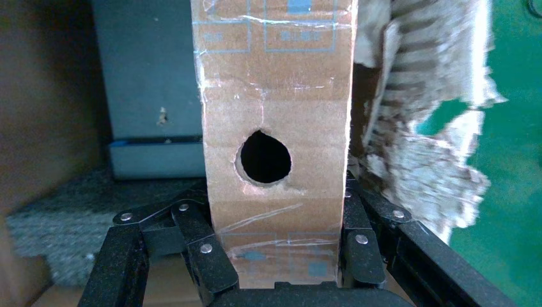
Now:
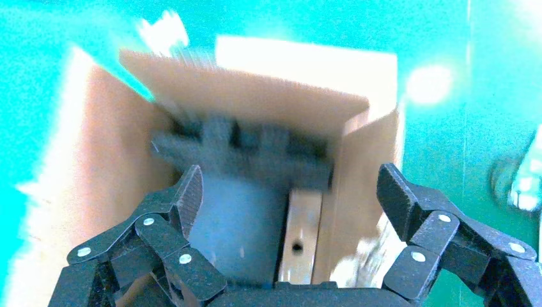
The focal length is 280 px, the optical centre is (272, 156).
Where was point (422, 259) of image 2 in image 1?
on the gripper
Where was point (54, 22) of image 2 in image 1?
out of view
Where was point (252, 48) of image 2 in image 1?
out of view
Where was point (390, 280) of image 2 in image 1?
on the gripper
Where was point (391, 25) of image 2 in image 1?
out of view
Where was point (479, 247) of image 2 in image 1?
on the gripper
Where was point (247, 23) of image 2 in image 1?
out of view
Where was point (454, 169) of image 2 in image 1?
out of view
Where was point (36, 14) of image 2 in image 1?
out of view
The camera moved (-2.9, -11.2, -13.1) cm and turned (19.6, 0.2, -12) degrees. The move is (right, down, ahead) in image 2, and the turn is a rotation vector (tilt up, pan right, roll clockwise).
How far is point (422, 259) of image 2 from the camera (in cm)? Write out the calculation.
In image 1: it moves with the camera, so can't triangulate
Depth by eye ≈ 8.1 cm
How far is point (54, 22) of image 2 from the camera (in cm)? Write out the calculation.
In image 1: out of view, so can't triangulate
Depth by eye ≈ 38.0 cm
